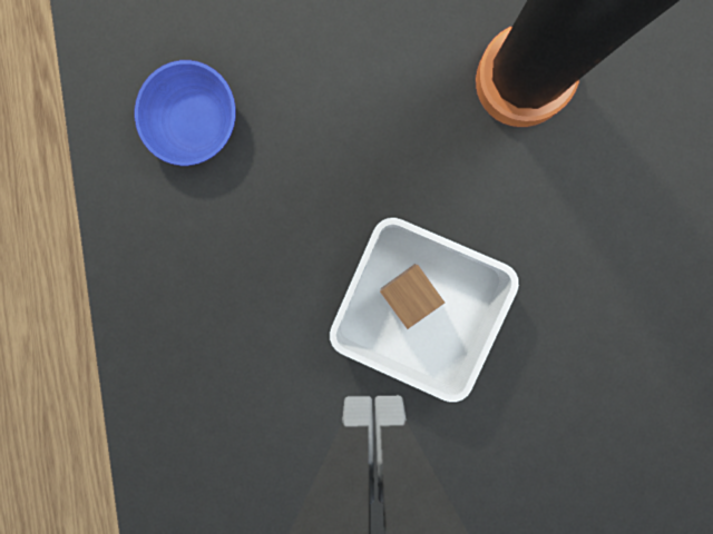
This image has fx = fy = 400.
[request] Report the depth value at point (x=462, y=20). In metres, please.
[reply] Roughly 0.391 metres from the viewpoint.
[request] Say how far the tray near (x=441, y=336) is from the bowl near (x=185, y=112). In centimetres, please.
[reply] Best guess: 34.2 centimetres.
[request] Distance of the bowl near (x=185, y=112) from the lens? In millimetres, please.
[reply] Maybe 409 millimetres.
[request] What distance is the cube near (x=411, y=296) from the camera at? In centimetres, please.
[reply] Roughly 35.8 centimetres from the viewpoint.
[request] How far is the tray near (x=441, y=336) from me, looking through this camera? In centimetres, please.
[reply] Approximately 39.9 centimetres.
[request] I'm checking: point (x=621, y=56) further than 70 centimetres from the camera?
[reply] no
